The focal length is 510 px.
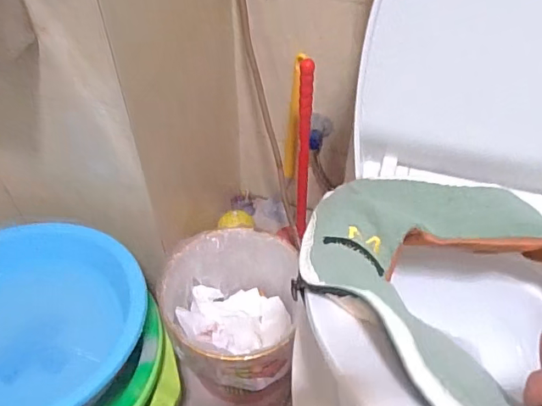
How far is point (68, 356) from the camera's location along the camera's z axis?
0.68 meters

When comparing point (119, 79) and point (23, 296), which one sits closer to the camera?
point (119, 79)

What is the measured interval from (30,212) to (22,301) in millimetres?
258

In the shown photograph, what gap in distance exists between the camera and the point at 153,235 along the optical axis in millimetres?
808

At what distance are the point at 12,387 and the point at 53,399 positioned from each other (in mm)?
58

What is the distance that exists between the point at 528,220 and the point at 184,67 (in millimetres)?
504

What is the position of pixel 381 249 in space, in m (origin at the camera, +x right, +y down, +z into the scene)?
(0.103, 0.046, 0.494)

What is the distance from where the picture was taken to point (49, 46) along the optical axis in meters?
0.58

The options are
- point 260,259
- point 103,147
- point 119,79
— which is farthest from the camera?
point 260,259

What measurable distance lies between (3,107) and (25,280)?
247mm

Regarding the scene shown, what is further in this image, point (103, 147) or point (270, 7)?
point (270, 7)

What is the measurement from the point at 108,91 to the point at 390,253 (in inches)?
14.73

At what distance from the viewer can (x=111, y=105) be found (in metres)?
0.62

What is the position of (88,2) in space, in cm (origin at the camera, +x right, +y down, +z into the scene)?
(-18.6, -20.0, 52.0)

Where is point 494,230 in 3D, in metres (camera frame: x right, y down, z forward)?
(0.213, 0.028, 0.509)

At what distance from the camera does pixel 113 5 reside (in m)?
0.55

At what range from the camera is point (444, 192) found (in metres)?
0.55

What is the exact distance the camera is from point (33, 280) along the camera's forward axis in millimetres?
707

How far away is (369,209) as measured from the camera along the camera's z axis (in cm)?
52.6

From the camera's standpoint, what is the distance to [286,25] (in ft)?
2.81

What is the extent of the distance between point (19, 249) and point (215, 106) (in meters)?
0.42

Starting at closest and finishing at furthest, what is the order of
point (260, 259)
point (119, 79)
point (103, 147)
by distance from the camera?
point (119, 79), point (103, 147), point (260, 259)
